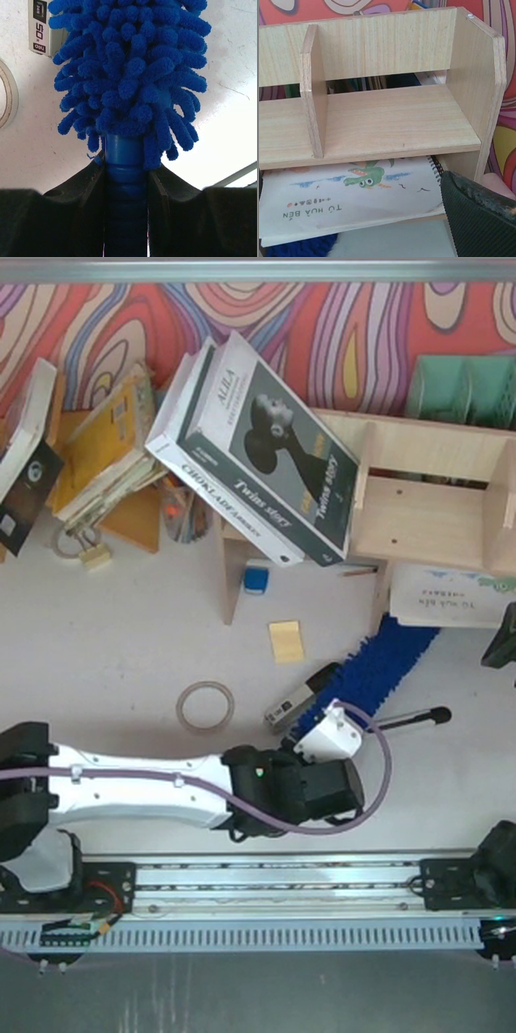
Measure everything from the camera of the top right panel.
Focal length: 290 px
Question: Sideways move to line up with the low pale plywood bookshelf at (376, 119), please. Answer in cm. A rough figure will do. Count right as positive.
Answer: +3

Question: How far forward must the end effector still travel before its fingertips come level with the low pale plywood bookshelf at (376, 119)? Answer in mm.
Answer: 182

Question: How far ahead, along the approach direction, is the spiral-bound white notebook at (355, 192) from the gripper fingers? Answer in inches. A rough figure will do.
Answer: 5

